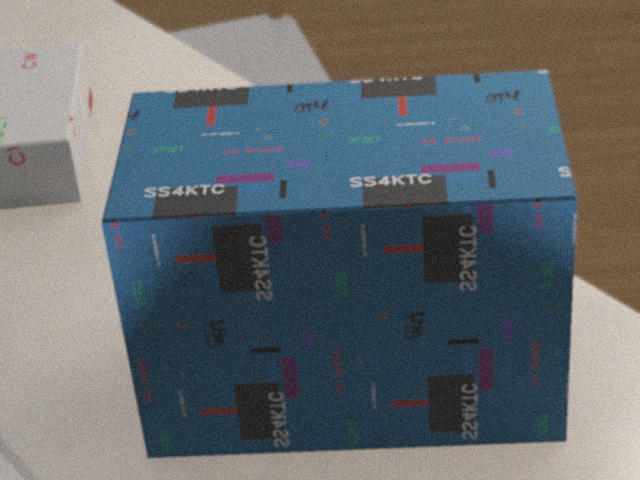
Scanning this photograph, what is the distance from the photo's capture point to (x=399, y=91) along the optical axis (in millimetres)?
400

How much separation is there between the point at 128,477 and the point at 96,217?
0.436 feet

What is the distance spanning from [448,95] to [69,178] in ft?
0.561

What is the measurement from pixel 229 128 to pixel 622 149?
2793mm

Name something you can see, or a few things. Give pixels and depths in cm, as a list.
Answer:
- box (345, 264): 36.6 cm

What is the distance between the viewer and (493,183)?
36.0 centimetres

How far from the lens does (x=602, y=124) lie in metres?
3.182

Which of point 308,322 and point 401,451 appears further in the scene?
point 401,451

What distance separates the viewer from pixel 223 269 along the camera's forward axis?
1.206 feet

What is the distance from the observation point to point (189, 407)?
15.59 inches

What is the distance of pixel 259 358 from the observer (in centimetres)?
38.5

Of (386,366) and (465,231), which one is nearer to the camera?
(465,231)

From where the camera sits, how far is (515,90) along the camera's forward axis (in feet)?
1.300

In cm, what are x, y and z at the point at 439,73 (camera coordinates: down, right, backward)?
(-39.9, 28.6, -341.7)

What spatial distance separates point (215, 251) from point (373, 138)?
54mm

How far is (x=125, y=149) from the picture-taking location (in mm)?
386

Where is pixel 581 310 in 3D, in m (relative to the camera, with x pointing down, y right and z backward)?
(0.022, 0.082, -0.449)

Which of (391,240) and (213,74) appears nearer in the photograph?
(391,240)
